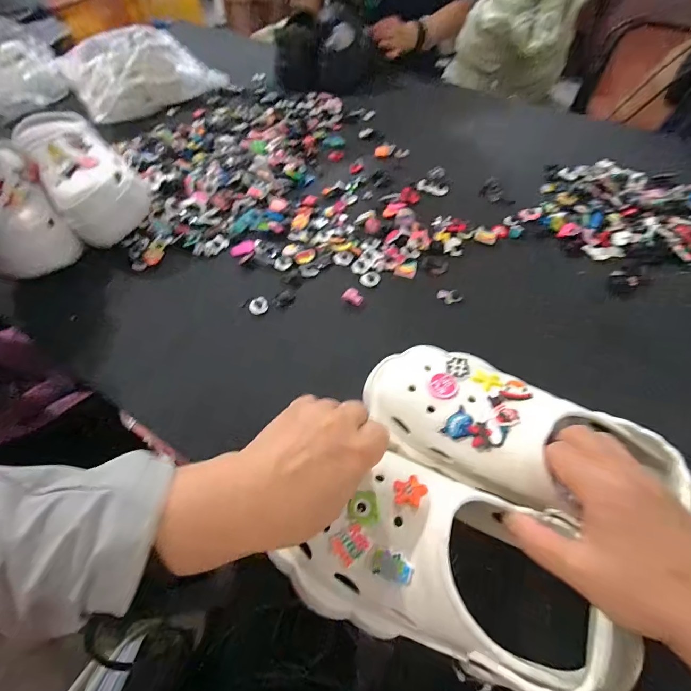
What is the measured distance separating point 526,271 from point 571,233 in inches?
3.95

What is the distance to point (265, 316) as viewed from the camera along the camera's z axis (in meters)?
0.463

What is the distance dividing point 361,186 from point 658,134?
70.4cm

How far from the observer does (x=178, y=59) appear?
764mm

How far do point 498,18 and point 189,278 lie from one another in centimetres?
239.5

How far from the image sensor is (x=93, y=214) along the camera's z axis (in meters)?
0.441

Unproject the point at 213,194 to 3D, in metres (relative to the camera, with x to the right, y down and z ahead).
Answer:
(-0.218, -0.249, 0.592)

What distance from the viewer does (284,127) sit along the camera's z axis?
0.713m

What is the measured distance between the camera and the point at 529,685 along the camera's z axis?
0.645 feet

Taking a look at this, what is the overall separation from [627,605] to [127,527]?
0.256 metres

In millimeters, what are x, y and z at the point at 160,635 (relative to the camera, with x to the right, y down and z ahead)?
(-180, 281, 346)

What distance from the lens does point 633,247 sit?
0.508m

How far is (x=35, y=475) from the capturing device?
192 mm

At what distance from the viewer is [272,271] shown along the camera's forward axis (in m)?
0.501

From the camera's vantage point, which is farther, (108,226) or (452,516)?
(108,226)

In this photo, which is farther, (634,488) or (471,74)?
(471,74)

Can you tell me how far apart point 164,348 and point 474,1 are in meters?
2.611

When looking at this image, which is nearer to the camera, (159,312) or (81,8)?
(159,312)

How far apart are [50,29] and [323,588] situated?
206.4 centimetres

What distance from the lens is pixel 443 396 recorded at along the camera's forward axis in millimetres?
302

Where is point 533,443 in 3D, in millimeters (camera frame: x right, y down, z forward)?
(134, 70, 254)

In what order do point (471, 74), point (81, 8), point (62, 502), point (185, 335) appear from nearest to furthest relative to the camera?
1. point (62, 502)
2. point (185, 335)
3. point (81, 8)
4. point (471, 74)

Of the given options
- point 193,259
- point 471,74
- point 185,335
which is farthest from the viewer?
point 471,74
